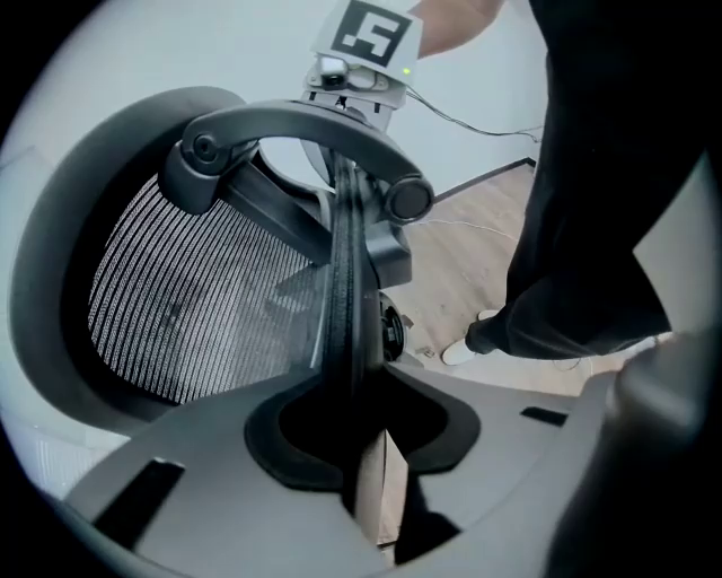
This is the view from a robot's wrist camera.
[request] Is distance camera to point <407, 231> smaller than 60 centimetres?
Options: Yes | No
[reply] No
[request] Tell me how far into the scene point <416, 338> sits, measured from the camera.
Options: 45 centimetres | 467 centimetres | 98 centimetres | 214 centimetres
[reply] 98 centimetres
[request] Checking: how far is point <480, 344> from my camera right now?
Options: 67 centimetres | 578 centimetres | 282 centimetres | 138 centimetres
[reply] 67 centimetres
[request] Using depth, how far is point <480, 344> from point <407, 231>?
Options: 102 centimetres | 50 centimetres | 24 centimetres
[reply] 102 centimetres
